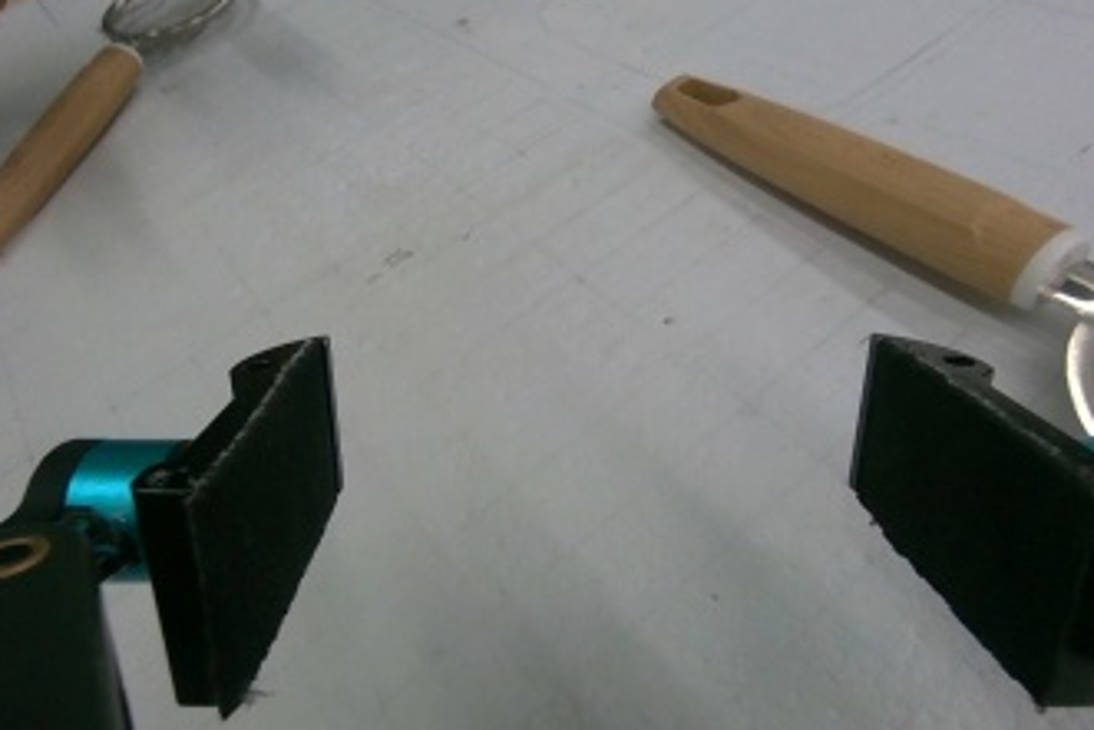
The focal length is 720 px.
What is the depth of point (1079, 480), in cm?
6.4
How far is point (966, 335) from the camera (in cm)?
15.8
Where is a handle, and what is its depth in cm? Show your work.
Position in the image: (864, 183)
Endpoints: (846, 226), (886, 146)
Apparent size = sqrt((886 - 846)^2 + (226 - 146)^2) = 89 px
Physical size ≈ 2.0 cm
Distance from the camera = focal length * physical size / apparent size = 720 * 2.0 / 89 = 16.2 cm
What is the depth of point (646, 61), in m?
0.254
